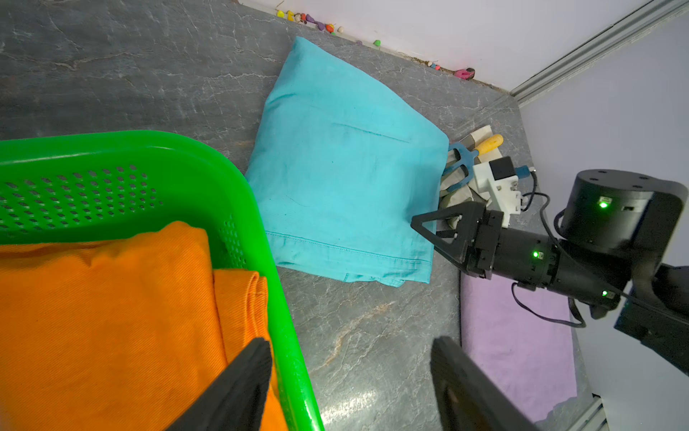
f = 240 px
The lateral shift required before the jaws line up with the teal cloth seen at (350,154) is 5 millimeters to the right.
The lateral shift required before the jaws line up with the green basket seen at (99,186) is 177 millimeters to the left.
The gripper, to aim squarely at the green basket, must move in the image up.
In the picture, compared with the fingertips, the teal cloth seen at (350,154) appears higher.
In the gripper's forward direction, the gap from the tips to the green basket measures 100 millimeters.
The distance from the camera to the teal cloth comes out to 319 millimeters.
